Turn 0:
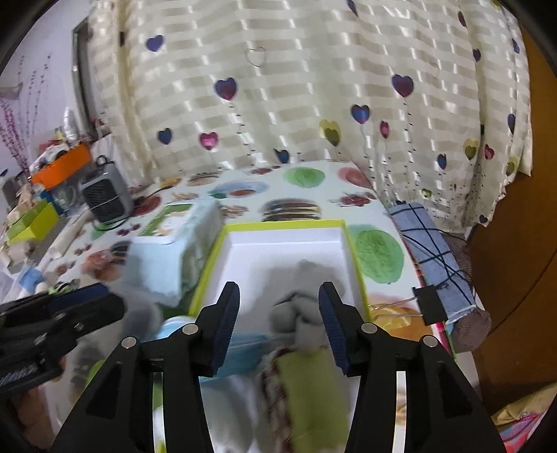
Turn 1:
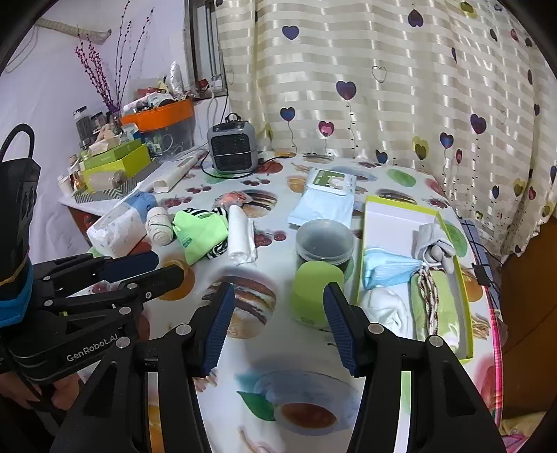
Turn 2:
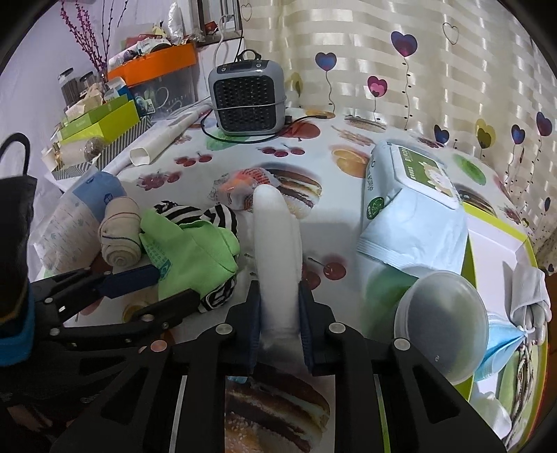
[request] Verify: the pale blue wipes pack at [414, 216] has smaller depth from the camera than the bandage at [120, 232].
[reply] Yes
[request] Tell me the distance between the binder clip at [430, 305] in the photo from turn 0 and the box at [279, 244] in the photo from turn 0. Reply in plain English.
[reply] The distance of the binder clip at [430, 305] in the photo from turn 0 from the box at [279, 244] in the photo from turn 0 is about 201 millimeters.
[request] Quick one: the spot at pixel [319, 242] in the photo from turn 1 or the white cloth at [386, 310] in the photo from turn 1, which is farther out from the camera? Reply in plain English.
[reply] Between the white cloth at [386, 310] in the photo from turn 1 and the spot at pixel [319, 242] in the photo from turn 1, the greater distance from the camera belongs to the spot at pixel [319, 242] in the photo from turn 1.
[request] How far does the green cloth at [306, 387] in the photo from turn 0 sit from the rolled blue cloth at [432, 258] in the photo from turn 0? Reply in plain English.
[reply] The estimated distance from the green cloth at [306, 387] in the photo from turn 0 to the rolled blue cloth at [432, 258] in the photo from turn 0 is 485 millimeters.
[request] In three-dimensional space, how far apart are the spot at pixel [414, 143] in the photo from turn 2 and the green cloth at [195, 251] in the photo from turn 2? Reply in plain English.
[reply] The green cloth at [195, 251] in the photo from turn 2 lies at a distance from the spot at pixel [414, 143] in the photo from turn 2 of about 428 millimeters.
